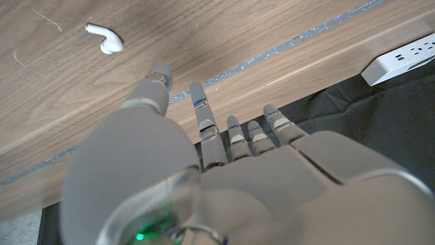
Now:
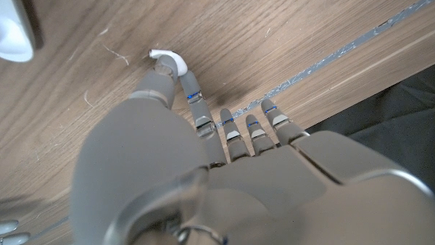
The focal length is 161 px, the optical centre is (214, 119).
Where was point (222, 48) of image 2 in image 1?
[156, 32]
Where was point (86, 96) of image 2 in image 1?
[16, 54]
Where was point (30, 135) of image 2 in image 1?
out of view
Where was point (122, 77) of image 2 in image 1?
[56, 42]
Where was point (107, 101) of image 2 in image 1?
[41, 62]
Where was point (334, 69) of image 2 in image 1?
[264, 68]
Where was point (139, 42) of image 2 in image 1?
[71, 13]
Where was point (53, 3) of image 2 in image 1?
out of view
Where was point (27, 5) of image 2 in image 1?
out of view
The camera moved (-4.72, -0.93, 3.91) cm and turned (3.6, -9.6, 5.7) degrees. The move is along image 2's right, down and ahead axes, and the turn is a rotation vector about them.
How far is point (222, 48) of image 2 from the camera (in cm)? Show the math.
Same point in image 1: (156, 32)
Lens distortion: small, but non-square pixels can throw off triangulation
Depth by eye ≈ 14.7 cm
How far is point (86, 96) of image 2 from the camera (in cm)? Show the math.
Same point in image 1: (16, 54)
Lens distortion: small, but non-square pixels can throw off triangulation
Depth by eye ≈ 14.2 cm
